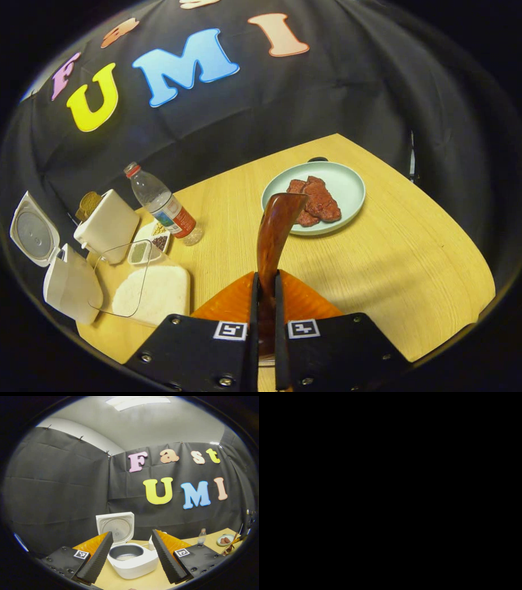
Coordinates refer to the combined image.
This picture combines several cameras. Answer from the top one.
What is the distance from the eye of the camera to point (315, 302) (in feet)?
0.287

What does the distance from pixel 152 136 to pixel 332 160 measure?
0.625m

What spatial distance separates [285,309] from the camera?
83 millimetres

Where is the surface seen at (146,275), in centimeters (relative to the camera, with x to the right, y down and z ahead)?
(-24.2, 19.0, 29.0)

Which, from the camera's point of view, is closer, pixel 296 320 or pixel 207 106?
pixel 296 320

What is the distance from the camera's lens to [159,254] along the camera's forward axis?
0.348 m

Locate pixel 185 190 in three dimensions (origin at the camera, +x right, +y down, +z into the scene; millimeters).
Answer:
(-261, -23, 594)

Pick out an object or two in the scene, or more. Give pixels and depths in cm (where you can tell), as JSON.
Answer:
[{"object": "clear water bottle", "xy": [161, 205]}, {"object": "wooden desk", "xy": [411, 255], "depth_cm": 16.6}, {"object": "white rectangular container", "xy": [108, 224]}, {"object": "wooden spoon", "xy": [275, 230]}, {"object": "white rice cooker", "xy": [68, 284]}, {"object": "pale green plate", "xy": [348, 185], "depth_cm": 30.2}]

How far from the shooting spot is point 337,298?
0.174m

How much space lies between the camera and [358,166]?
349 millimetres

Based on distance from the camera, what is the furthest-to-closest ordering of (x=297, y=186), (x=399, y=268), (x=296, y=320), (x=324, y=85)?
(x=324, y=85) > (x=297, y=186) > (x=399, y=268) > (x=296, y=320)

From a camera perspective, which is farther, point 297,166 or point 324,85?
point 324,85

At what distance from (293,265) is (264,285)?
0.456 feet

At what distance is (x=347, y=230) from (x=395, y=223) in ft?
0.260

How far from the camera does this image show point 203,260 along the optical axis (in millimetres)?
311

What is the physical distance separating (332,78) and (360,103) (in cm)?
15.9

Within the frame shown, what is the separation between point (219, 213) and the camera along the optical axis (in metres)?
0.413

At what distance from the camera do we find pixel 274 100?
1.807 ft
